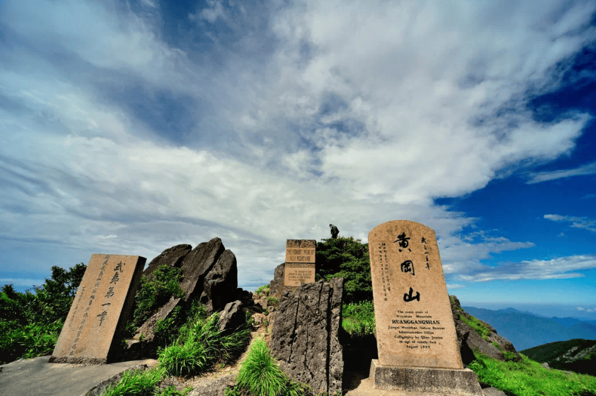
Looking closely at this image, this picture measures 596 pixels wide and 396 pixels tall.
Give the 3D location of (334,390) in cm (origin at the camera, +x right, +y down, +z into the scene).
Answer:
(71, 377, 487)

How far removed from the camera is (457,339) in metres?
6.05

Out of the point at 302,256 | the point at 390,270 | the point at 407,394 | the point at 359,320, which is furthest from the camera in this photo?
the point at 302,256

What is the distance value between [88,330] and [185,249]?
6322 mm

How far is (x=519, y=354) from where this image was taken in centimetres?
880

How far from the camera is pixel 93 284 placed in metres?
7.31

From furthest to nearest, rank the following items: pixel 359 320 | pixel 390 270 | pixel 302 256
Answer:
pixel 302 256, pixel 359 320, pixel 390 270

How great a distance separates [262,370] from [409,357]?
3.30 m

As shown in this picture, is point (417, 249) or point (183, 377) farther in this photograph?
point (417, 249)

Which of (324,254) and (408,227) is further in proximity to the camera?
(324,254)

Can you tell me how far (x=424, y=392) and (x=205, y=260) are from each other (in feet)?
28.5

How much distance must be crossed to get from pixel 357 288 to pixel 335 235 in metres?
6.00

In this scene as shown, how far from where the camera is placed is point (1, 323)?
731 centimetres

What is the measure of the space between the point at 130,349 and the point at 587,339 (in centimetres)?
1522

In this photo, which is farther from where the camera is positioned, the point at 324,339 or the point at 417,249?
the point at 417,249

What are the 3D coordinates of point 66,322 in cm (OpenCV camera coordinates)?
(-614, 339, 685)

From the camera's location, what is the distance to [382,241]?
22.5 feet

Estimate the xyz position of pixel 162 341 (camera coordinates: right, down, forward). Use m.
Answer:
(-3.73, 4.03, 7.09)

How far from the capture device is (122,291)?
708cm

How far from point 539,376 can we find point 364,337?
4640 mm

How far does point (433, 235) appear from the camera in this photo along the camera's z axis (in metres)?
6.83

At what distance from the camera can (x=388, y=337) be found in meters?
5.87

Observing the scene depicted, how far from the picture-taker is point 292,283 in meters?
12.8
